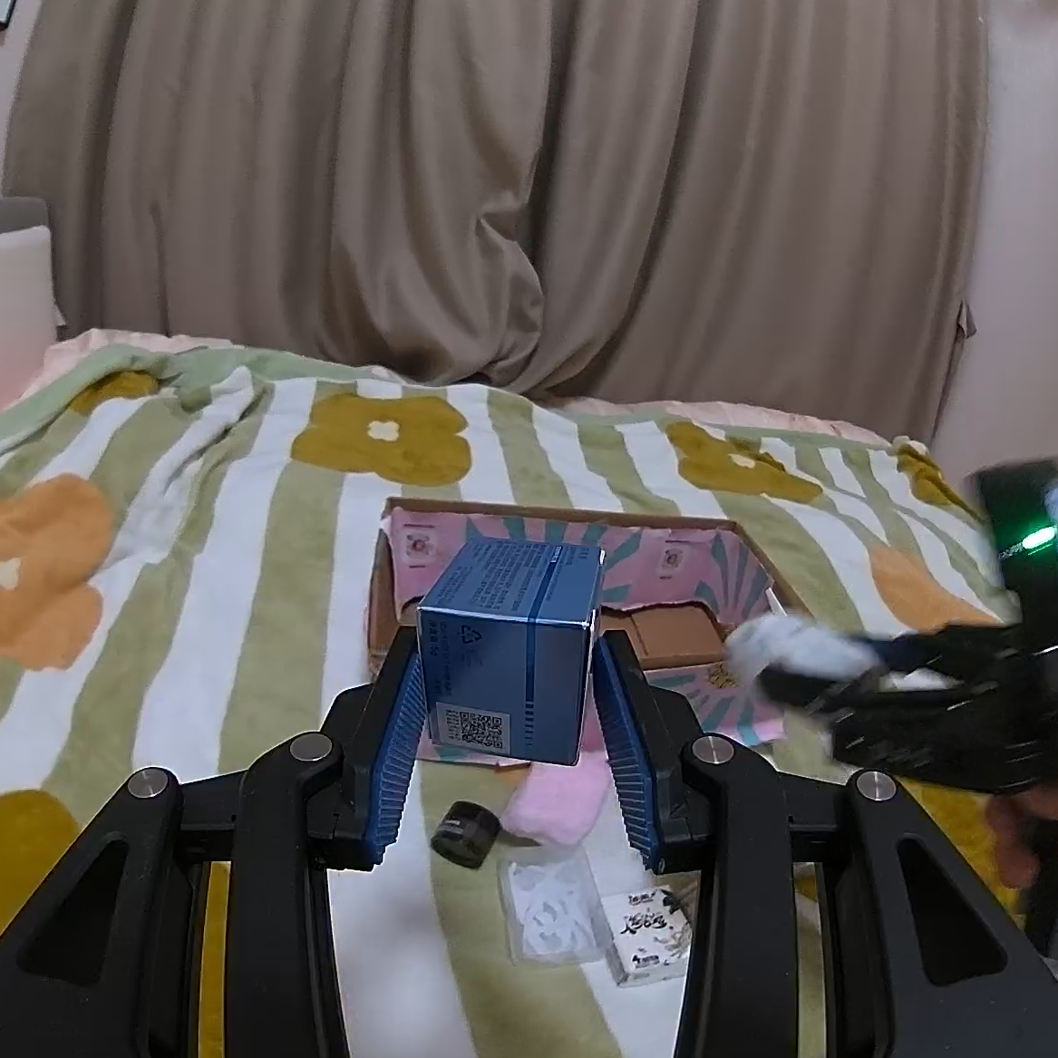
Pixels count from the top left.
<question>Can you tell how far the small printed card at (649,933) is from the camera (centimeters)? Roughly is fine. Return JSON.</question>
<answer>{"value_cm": 24}</answer>
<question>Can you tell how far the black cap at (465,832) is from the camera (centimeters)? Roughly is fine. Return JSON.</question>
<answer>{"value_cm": 29}</answer>
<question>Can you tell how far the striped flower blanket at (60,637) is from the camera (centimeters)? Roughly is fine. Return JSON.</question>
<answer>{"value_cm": 36}</answer>
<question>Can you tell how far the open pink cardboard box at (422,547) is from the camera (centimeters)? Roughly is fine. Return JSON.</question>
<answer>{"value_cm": 46}</answer>
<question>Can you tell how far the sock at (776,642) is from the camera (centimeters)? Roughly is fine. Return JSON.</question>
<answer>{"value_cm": 23}</answer>
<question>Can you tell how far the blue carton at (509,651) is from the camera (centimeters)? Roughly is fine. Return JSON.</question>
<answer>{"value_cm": 11}</answer>
